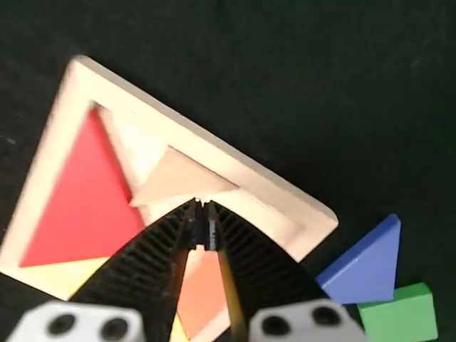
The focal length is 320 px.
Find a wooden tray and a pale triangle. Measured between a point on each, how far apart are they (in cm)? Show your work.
Wooden tray: at (214, 141), depth ≈ 12.9 cm
Pale triangle: at (178, 182), depth ≈ 13.9 cm
Difference across the image ≈ 2.3 cm
Depth difference = 13.9 - 12.9 = 1.0 cm
Total distance = sqrt(difference across the image^2 + depth difference^2) = sqrt(2.3^2 + 1.0^2) = 2.5 cm
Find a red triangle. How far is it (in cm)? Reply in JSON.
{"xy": [79, 193], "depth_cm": 14.1}
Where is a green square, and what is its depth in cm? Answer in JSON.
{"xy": [399, 313], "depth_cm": 16.4}
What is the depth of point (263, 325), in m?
0.074
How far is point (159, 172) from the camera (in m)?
0.138
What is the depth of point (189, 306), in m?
0.169
